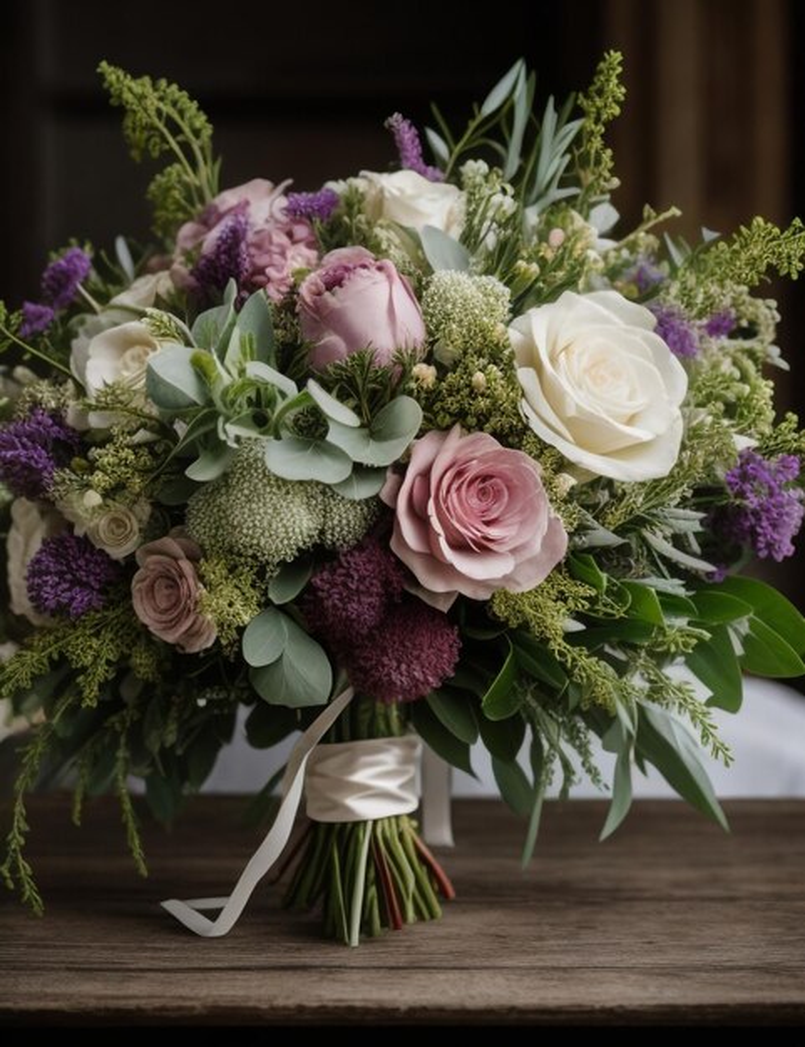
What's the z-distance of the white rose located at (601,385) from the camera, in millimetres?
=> around 867 mm
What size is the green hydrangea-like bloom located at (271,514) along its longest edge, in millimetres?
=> around 82 mm
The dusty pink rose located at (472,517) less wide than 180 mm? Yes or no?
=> yes
